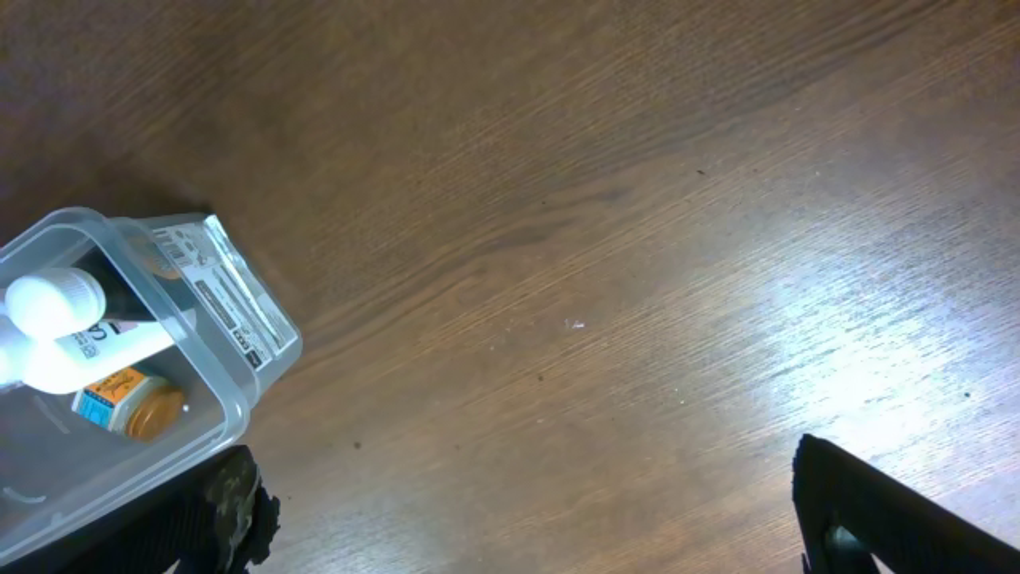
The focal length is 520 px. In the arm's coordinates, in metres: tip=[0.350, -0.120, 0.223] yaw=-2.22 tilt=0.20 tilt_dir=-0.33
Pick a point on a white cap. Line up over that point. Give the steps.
White cap: at (54, 297)
Going straight down, the gripper lands at: (531, 251)
Error right in the image ~ -0.205 m
Error up in the image ~ -0.003 m
Image right, in the arm's axes = (cos(yaw), sin(yaw)) = (cos(-2.22), sin(-2.22)) = (-0.605, -0.797)
Image up, in the arm's axes = (-sin(yaw), cos(yaw)) = (0.797, -0.605)
Move = error right * image right + error up * image up = -0.205 * (-0.605, -0.797) + (-0.003) * (0.797, -0.605) = (0.122, 0.165) m
New position = tip + move = (0.350, -0.120) + (0.122, 0.165) = (0.472, 0.045) m
Distance to move = sqrt(0.122**2 + 0.165**2) = 0.205 m
Lined up already (within 0.02 m)? 0.205 >= 0.02, so no
